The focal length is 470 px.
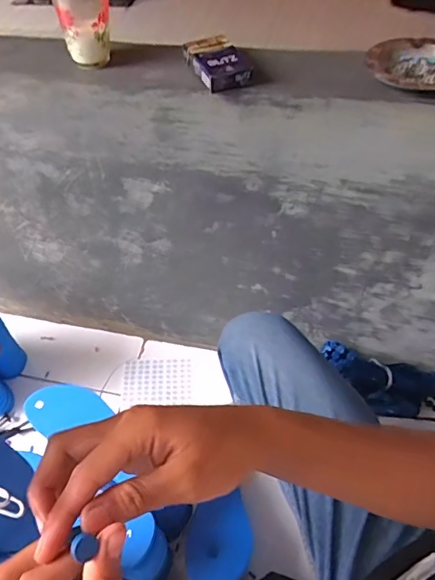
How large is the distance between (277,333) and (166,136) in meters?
0.288

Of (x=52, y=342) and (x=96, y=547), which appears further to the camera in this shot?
(x=52, y=342)

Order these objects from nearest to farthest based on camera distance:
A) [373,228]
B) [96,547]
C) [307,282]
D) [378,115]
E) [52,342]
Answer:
[96,547] < [378,115] < [373,228] < [307,282] < [52,342]

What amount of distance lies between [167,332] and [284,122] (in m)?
0.485

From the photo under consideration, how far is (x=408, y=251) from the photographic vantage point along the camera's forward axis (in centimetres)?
67.1

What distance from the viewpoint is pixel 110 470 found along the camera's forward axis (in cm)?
24.3

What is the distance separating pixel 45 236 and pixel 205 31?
59.31 inches

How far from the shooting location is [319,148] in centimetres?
58.9

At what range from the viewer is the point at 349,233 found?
66.6 centimetres

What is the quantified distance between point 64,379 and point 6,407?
0.120m

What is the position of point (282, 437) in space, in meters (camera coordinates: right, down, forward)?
(0.041, 0.094, 0.297)

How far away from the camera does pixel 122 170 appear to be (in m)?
0.674

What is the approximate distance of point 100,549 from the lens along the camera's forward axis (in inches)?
8.51

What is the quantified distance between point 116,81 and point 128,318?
1.518 feet

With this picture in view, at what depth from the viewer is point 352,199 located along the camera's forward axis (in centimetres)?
62.8

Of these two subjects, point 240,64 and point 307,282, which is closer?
point 240,64

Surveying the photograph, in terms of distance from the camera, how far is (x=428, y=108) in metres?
0.527

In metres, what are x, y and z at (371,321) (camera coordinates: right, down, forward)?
(0.246, 0.052, 0.783)

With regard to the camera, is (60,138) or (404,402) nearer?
(60,138)

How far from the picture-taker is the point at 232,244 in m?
0.729

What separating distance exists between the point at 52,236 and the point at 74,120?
9.46 inches

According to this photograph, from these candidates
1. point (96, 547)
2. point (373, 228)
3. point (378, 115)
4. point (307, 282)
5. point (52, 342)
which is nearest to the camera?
point (96, 547)

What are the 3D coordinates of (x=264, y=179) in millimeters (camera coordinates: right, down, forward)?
(59, -141, 635)
